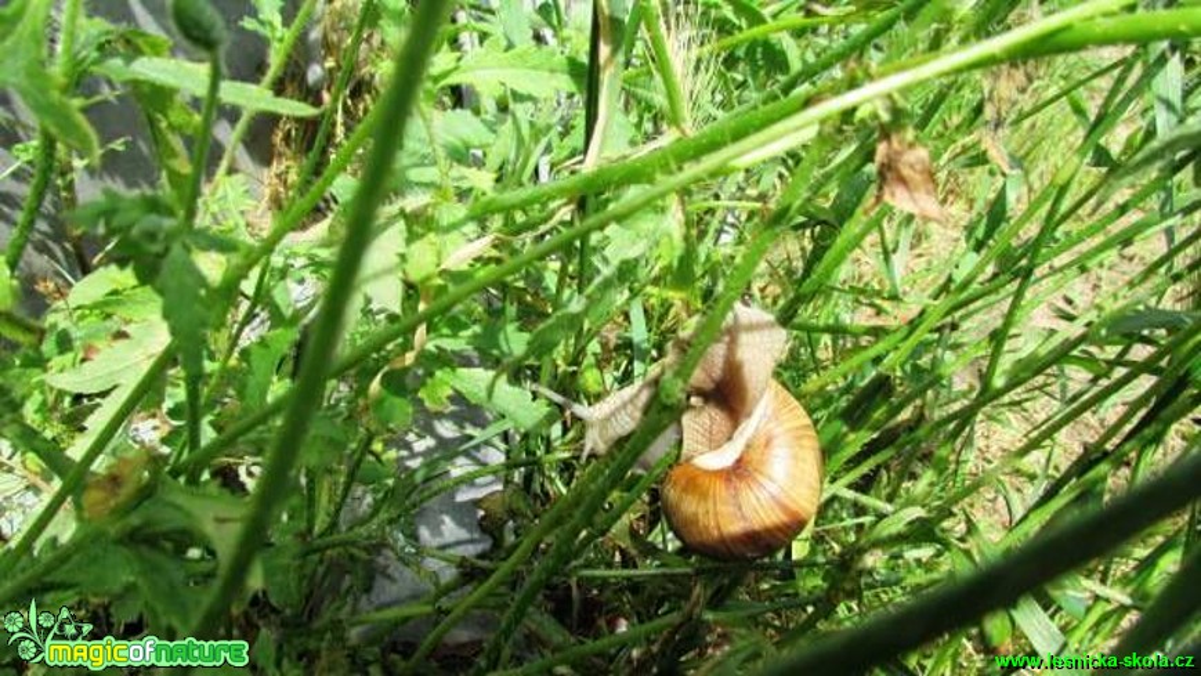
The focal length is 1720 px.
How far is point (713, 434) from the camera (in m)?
0.449
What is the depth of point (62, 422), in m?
0.466
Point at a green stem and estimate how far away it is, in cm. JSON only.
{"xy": [612, 469], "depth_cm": 39.0}
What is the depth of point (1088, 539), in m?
0.217
